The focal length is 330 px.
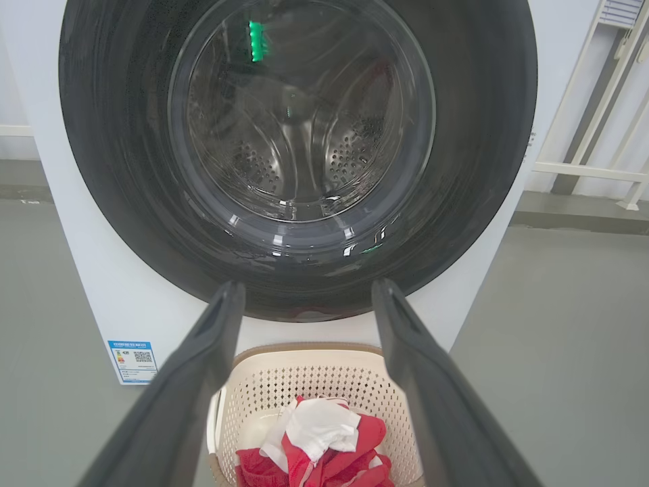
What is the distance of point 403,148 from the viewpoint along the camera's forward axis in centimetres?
42.4

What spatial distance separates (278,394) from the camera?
57.1cm

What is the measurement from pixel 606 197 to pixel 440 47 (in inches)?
62.88

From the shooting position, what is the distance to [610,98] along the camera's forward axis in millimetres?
1235

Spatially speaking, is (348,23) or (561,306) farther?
(561,306)

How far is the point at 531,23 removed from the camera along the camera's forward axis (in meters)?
0.315

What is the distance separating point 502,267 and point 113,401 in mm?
1205

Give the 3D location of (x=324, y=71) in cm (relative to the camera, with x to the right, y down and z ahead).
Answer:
(0.1, -19.7, 38.5)

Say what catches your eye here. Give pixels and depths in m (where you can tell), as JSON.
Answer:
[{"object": "glass", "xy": [301, 129]}, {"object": "raised floor step", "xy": [619, 210], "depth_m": 1.470}]

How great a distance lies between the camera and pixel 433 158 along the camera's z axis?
41.5 centimetres

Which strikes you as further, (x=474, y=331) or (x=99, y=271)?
(x=474, y=331)

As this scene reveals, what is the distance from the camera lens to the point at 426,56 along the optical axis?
36.3 cm

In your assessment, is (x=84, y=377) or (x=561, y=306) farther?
(x=561, y=306)

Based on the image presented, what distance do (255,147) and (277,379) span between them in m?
0.387

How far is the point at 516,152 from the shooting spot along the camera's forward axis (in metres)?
0.380

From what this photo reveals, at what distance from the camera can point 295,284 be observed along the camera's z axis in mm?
457

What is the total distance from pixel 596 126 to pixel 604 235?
1.756 feet

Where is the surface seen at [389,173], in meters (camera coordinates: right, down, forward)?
(0.085, -0.091, 0.441)
